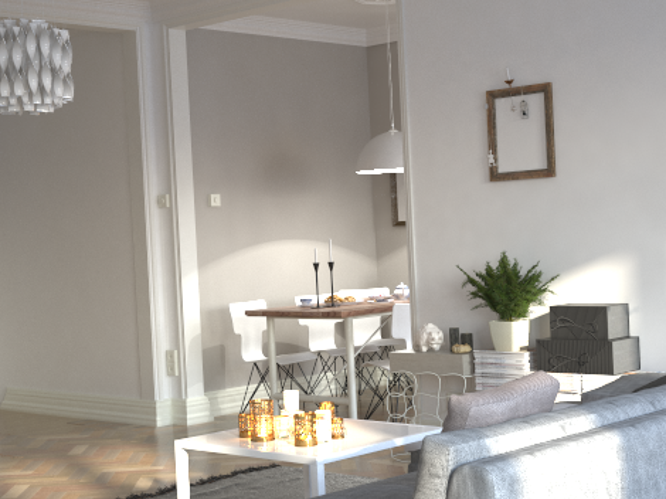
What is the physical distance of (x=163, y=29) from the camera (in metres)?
8.28

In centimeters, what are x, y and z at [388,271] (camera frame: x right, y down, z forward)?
(44, 17, 985)

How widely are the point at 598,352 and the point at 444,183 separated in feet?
4.53

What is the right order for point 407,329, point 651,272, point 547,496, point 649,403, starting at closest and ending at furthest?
point 547,496 → point 649,403 → point 651,272 → point 407,329

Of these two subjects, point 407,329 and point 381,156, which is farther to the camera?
point 381,156

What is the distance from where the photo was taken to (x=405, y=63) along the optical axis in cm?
688

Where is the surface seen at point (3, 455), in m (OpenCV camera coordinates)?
(-1.95, 1.22, 7.40)

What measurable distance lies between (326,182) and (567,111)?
3568 millimetres

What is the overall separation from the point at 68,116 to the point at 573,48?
4.05m

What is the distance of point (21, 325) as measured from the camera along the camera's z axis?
9.37m

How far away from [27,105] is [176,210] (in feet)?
12.0

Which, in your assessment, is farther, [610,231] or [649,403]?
[610,231]

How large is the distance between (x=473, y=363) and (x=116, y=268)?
3.10m

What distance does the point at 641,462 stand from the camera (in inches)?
126

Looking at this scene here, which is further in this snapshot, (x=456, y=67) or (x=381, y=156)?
(x=381, y=156)

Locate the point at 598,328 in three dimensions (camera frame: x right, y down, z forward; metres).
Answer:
(1.25, 0.37, 5.89)

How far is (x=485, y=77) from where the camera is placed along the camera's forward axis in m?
6.53

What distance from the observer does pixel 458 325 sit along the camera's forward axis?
671 centimetres

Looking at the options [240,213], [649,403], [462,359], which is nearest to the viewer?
[649,403]

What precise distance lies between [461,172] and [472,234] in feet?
1.10

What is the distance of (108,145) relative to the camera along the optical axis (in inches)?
336

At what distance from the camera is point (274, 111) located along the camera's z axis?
30.1 ft

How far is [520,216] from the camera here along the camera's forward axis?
641cm
